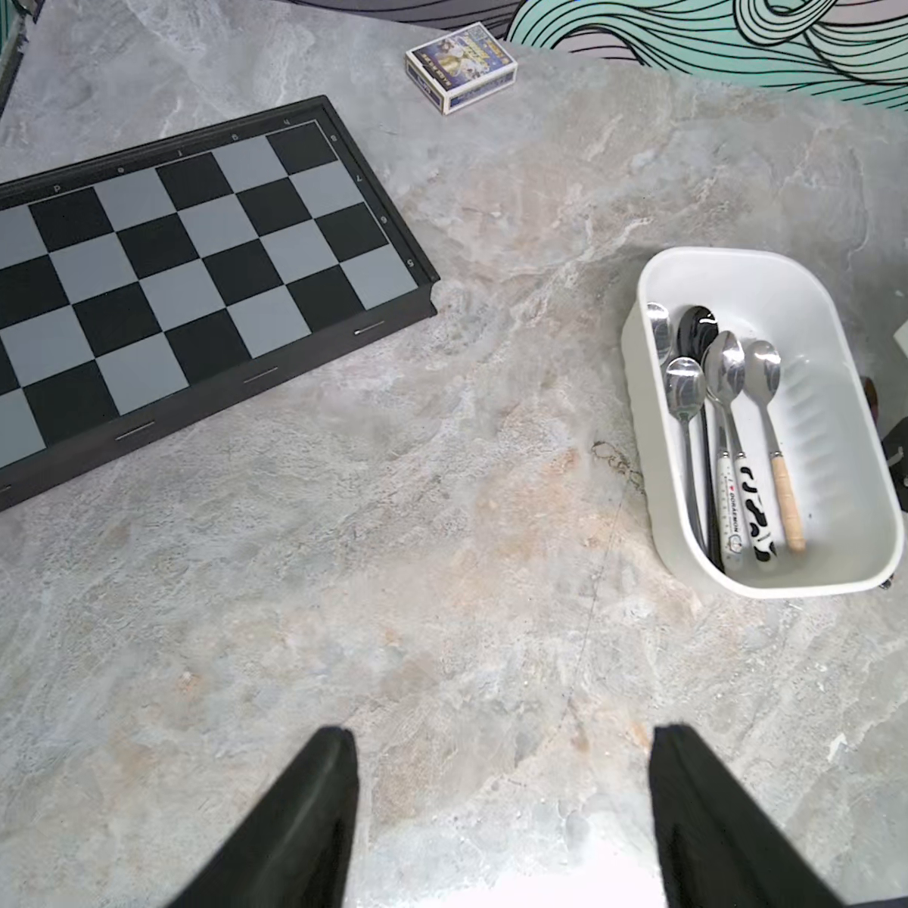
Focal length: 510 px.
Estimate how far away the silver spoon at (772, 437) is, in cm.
39.2
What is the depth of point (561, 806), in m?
0.310
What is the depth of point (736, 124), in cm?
54.3
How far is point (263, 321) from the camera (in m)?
0.334
